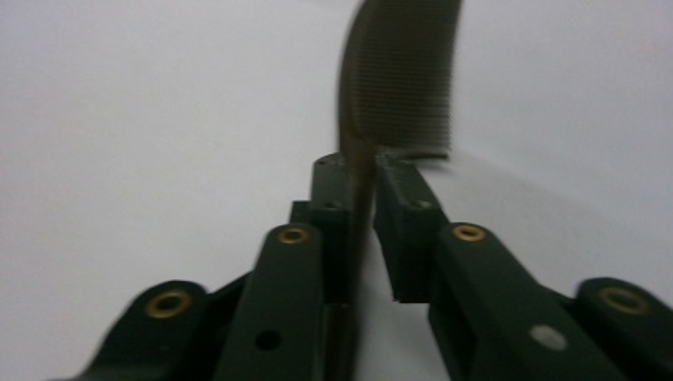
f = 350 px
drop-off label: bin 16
Estimate depth: the comb near column 400, row 72. 0.159 m
Depth difference? the spot at pixel column 24, row 140 vs. the spot at pixel column 518, row 173. 0.073 m
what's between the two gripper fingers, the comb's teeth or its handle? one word Handle
How far is the spot at pixel column 226, row 216 from where the picture was taken? 0.157 m
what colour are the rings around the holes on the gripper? They're a brassy gold colour.
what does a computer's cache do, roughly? Keeps frequently used data quick to reach
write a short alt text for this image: A robot gripper with black fingers closing around the handle of a dark comb over a plain pale surface.
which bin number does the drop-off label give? The label says bin 16.
